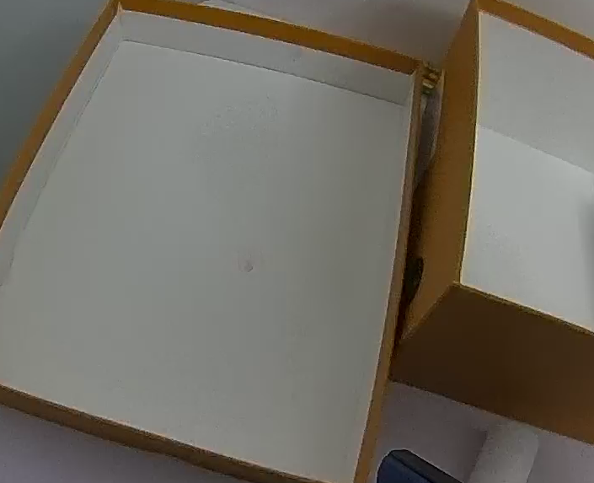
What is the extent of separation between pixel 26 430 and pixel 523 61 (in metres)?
0.40

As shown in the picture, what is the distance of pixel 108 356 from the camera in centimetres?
33.7

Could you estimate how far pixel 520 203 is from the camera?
0.45m

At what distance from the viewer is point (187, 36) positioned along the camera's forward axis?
46.0 centimetres

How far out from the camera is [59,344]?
336 mm

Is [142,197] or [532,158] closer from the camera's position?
[142,197]

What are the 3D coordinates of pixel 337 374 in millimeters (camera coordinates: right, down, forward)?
(24, 76, 357)

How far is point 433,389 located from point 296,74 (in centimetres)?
25.3

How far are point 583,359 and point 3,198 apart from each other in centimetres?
33.3

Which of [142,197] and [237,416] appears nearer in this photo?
[237,416]

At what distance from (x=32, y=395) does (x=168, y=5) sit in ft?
0.99

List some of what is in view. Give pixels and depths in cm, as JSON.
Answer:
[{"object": "deep box", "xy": [530, 363], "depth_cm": 30.8}, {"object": "shallow tray", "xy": [159, 439], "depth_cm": 29.2}]

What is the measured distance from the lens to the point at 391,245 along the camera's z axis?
0.41 m

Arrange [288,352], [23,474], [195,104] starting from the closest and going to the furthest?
[23,474]
[288,352]
[195,104]

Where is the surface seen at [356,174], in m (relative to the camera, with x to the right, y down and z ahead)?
(0.042, -0.046, 0.432)

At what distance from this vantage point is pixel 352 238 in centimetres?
40.5

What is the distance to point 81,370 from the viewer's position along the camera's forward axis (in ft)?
1.08

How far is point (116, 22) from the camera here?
44.8 cm
